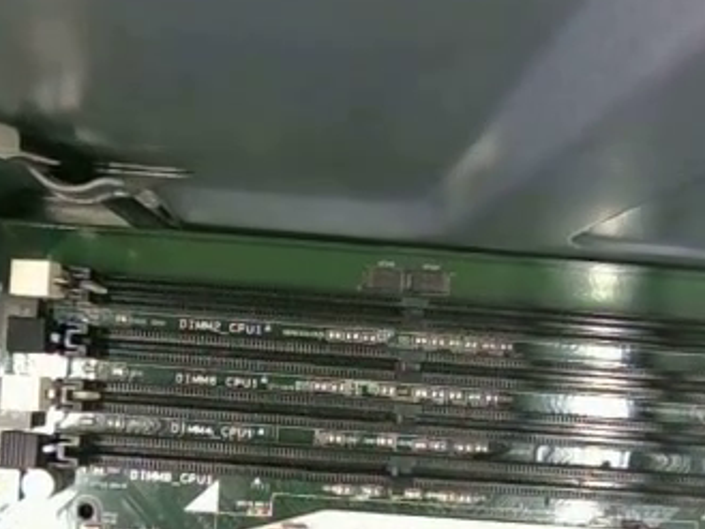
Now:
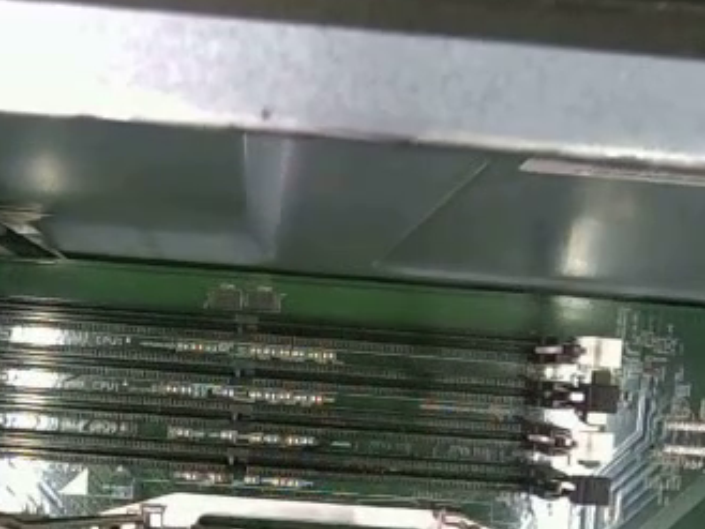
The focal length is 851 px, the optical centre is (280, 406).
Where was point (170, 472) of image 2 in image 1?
[317, 485]
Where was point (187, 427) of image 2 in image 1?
[339, 431]
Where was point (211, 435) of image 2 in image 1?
[366, 441]
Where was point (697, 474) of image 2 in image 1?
out of view
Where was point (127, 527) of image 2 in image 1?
out of view
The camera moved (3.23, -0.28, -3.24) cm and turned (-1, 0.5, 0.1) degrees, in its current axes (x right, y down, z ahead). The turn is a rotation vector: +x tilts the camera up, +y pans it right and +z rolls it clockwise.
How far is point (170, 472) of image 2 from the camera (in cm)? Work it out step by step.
Match in image 1: (317, 485)
Lens distortion: small
Without the rotation = (317, 485) rotated by (1, -0.5, -0.1) degrees = (310, 470)
Parallax in x = 310 − 170 = 140 px
Pixels from centre = 310 − 280 = 30 px
Depth = (focal length × move right − pixels from centre × move ahead) / parallax = (851 × 3.23 − 30 × (-3.24)) / 140 = (2748.73 − (-97.2)) / 140 = 2845.93 / 140 = 20.3 cm
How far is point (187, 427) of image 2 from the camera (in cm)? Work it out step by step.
Match in image 1: (339, 431)
Lens distortion: small
Without the rotation = (339, 431) rotated by (1, -0.5, -0.1) degrees = (332, 416)
Parallax in x = 332 − 187 = 145 px
Pixels from centre = 332 − 280 = 52 px
Depth = (focal length × move right − pixels from centre × move ahead) / parallax = (851 × 3.23 − 52 × (-3.24)) / 145 = (2748.73 − (-168.48)) / 145 = 2917.21 / 145 = 20.1 cm
